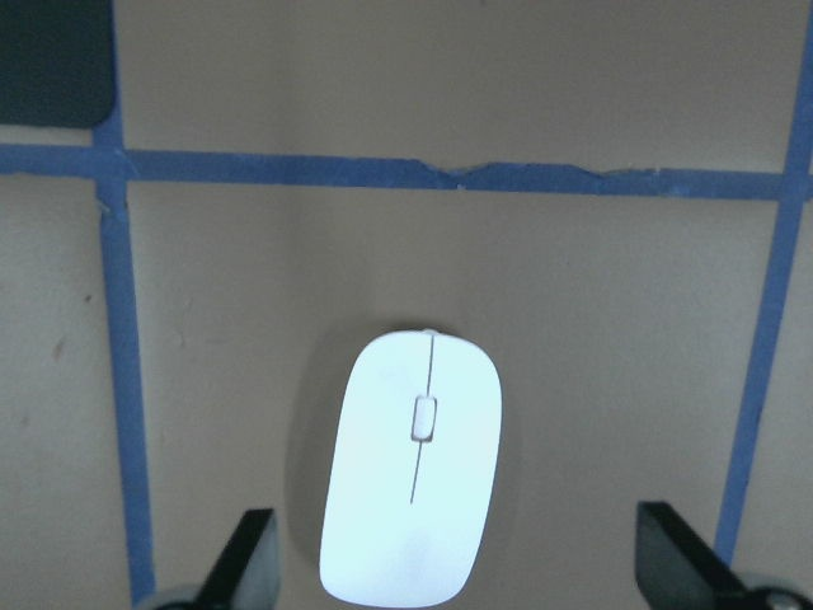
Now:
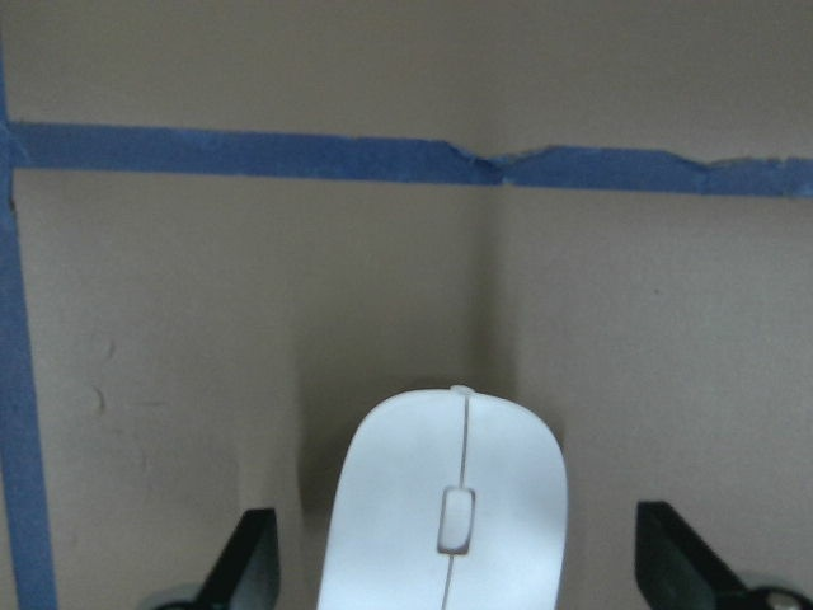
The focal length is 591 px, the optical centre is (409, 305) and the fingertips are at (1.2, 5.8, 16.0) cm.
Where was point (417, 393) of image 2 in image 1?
[399, 332]
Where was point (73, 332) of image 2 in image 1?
[164, 292]
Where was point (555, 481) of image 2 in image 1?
[494, 394]
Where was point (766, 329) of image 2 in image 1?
[649, 292]
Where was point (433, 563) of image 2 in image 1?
[407, 447]
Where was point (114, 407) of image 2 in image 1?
[191, 344]
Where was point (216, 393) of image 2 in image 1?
[260, 334]
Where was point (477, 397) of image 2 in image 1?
[440, 335]
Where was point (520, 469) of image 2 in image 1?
[469, 385]
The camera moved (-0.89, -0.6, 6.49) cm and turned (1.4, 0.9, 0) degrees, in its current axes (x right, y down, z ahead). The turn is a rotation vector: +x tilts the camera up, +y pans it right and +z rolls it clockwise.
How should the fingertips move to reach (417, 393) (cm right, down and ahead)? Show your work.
Same point in image 1: (399, 332)
Lens distortion: small
Corrected for the turn = (399, 332) rotated by (-1.4, -0.9, 0) degrees = (390, 347)
Parallax in y = 347 - 393 = -46 px
Pixels from centre = 347 - 305 = 42 px
Depth = (focal length * move down - pixels from centre * move ahead) / parallax = (591 * (-0.6) - 42 * 6.49) / (-46) = (-354.6 - 272.58) / (-46) = -627.18 / (-46) = 13.6 cm
Right of the camera = (x - centre x) * depth / focal length = (417 - 409) * 13.6 / 591 = 0.2 cm
Down from the camera = (y - centre y) * depth / focal length = (393 - 305) * 13.6 / 591 = 2.0 cm
From the fingertips = (right, down, depth) - fingertips = (0.2, 2.0, 13.6) - (1.2, 5.8, 16.0) = (-1.0, -3.8, -2.4) cm
Is that point where the fingertips would close? no
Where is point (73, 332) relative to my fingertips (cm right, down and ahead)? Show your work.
Same point in image 1: (164, 292)
Lens distortion: small
Corrected for the turn = (164, 292) rotated by (-1.4, -0.9, 0) degrees = (153, 306)
Parallax in x = 153 - 73 = 80 px
Pixels from centre = 153 - 409 = -256 px
Depth = (focal length * move right - pixels from centre * move ahead) / parallax = (591 * (-0.89) - (-256) * 6.49) / 80 = (-525.99 - (-1661.44)) / 80 = 1135.45 / 80 = 14.2 cm
Right of the camera = (x - centre x) * depth / focal length = (73 - 409) * 14.2 / 591 = -8.1 cm
Down from the camera = (y - centre y) * depth / focal length = (332 - 305) * 14.2 / 591 = 0.6 cm
From the fingertips = (right, down, depth) - fingertips = (-8.1, 0.6, 14.2) - (1.2, 5.8, 16.0) = (-9.3, -5.2, -1.8) cm
Is that point where the fingertips would close? no
